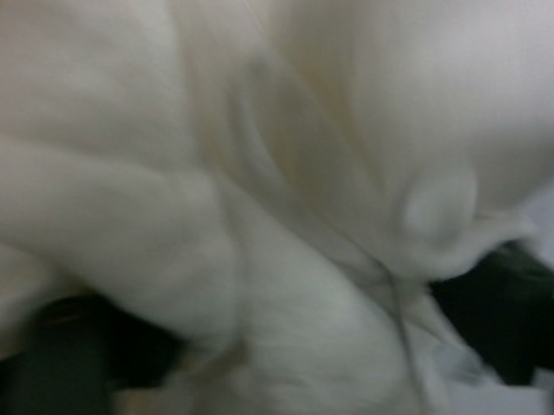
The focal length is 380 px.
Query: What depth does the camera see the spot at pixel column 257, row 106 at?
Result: 0.092 meters.
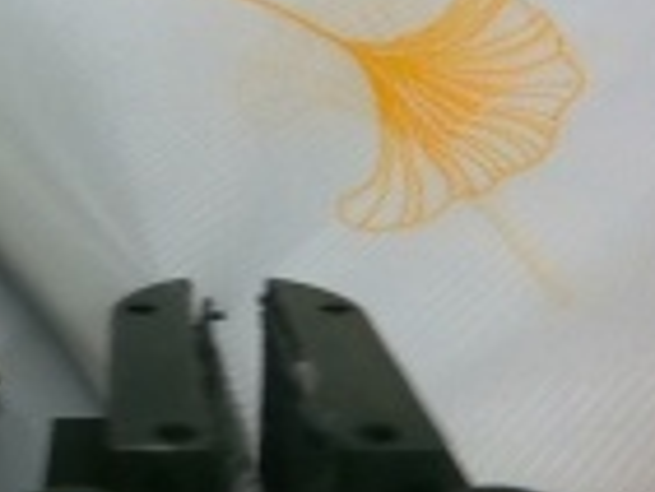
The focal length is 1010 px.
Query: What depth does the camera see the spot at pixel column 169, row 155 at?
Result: 0.135 meters.
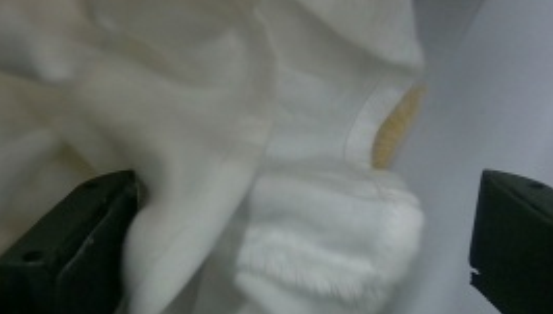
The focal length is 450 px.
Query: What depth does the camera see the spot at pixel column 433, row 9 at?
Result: 0.167 meters.
